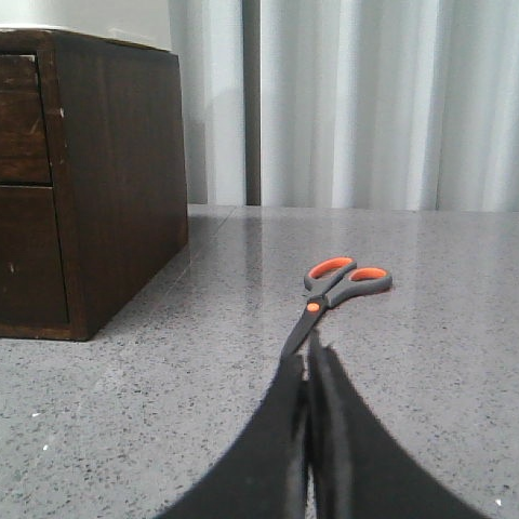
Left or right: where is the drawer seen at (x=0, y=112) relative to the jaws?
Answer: Going by the photo, left.
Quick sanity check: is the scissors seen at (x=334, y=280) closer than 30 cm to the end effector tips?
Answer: No
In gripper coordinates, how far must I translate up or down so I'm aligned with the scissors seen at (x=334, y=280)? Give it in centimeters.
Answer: It's 12.9 cm down in the gripper's frame.
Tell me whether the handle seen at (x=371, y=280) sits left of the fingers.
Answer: No
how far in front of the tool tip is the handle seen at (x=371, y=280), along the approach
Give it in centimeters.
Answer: I'd say 34.5 cm.
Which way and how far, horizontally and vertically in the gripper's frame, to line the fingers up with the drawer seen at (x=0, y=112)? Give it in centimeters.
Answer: It's 19.1 cm left and 3.2 cm up.
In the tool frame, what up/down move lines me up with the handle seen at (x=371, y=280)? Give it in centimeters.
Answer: The gripper should go 12.8 cm down.
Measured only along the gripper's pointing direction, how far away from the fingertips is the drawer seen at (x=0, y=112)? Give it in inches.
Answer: About 9.5 in.
